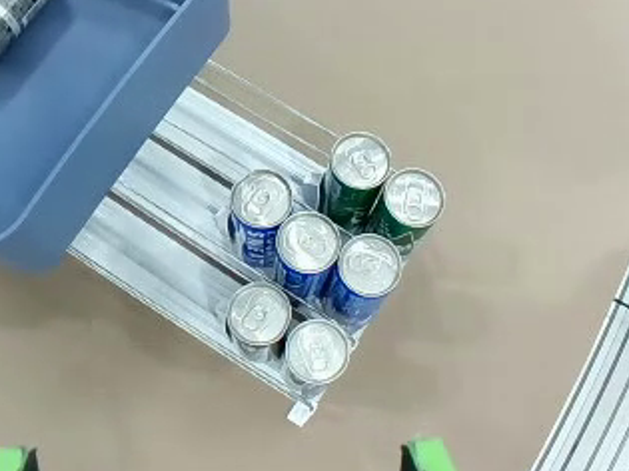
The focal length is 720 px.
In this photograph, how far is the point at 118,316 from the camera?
2.236 ft

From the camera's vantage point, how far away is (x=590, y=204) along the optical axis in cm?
76.4

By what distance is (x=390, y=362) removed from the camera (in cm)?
69.4

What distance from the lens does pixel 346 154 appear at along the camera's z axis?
598 mm

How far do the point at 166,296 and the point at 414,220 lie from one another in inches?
10.09

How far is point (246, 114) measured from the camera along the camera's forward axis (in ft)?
2.473

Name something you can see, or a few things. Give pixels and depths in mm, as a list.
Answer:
- table (520,54): 810 mm

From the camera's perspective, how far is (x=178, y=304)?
2.246 ft

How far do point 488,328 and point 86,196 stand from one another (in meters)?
0.421

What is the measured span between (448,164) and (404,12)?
194 mm

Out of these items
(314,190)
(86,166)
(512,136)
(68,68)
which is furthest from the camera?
(512,136)

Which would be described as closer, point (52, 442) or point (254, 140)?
point (52, 442)

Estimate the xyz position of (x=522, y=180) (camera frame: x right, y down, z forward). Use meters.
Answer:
(0.227, -0.059, 0.763)

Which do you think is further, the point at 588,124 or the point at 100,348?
the point at 588,124

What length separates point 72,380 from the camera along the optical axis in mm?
659

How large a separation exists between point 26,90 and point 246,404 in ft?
1.149

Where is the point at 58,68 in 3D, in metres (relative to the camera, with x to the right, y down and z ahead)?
(-0.206, -0.137, 0.550)

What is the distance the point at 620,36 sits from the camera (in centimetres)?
83.8
